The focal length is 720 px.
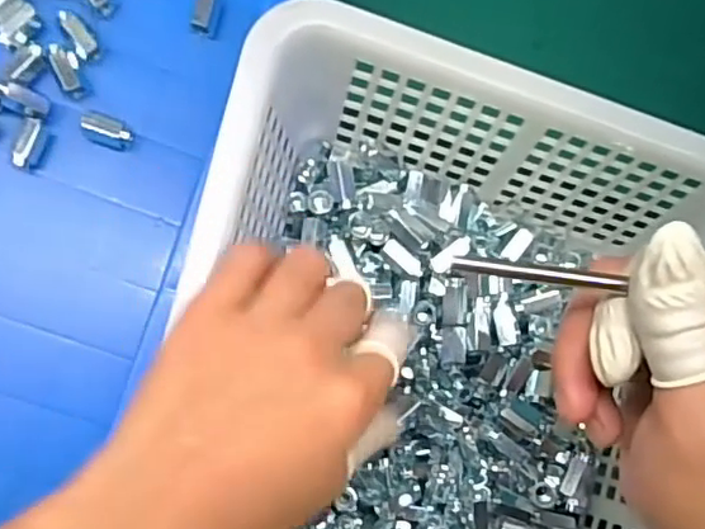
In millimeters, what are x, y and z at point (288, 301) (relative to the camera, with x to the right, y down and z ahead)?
(-21, 14, 250)

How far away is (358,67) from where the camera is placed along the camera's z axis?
0.31m

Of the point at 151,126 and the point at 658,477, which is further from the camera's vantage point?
the point at 151,126

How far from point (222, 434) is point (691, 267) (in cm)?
14.6

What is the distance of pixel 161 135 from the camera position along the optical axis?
14.18 inches

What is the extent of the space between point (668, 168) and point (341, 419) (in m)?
0.18

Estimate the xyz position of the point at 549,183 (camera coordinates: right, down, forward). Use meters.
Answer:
(0.092, -0.035, 0.343)

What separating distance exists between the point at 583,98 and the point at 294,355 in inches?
6.23

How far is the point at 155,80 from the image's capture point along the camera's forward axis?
36.6 centimetres

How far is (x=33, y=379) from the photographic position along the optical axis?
13.23 inches

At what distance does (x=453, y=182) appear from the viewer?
1.162ft

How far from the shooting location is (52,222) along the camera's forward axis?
35.4 centimetres

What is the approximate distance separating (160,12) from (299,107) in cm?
9.5

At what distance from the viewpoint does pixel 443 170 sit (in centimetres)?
35.3

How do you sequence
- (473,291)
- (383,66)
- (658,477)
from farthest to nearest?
(473,291) > (383,66) > (658,477)

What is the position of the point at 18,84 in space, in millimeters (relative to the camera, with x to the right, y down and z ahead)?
(-147, -75, 350)

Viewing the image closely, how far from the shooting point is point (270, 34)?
28.7cm

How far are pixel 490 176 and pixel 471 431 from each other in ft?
0.39

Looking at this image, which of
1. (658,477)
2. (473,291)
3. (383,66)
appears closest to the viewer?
(658,477)

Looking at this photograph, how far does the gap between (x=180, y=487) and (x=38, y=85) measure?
0.22m

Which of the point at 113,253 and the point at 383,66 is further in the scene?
the point at 113,253

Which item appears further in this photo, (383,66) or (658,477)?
(383,66)

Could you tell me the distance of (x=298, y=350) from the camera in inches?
9.44
